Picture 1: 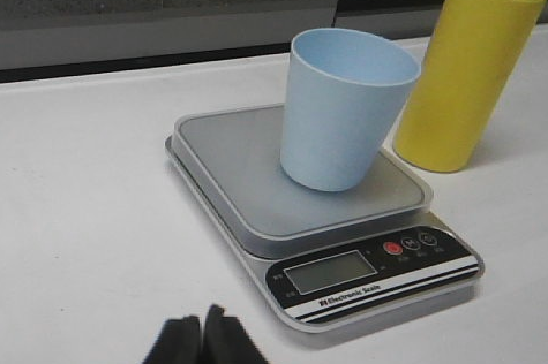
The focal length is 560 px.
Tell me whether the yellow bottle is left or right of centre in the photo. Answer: Right
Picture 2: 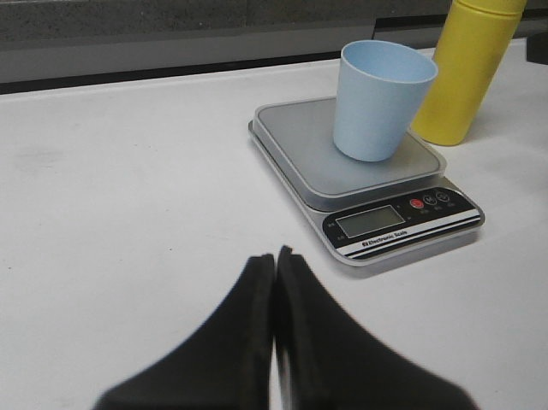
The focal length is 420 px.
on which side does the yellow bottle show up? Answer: Right
